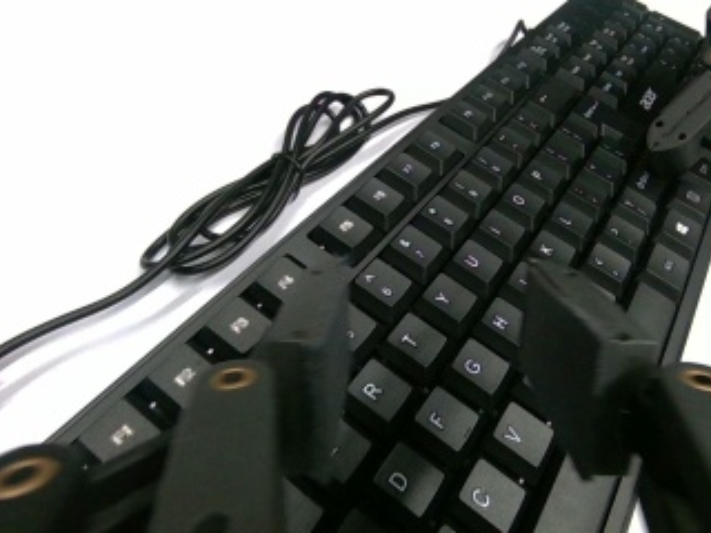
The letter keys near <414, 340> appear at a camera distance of 14.0 cm.
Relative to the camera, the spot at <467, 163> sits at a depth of 19.3 cm.
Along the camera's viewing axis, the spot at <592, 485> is 12.2 cm out.
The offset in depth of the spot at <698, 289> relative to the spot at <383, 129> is -5.5 cm.
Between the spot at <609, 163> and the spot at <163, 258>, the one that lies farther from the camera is the spot at <609, 163>.
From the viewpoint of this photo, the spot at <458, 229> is 16.7 cm away.
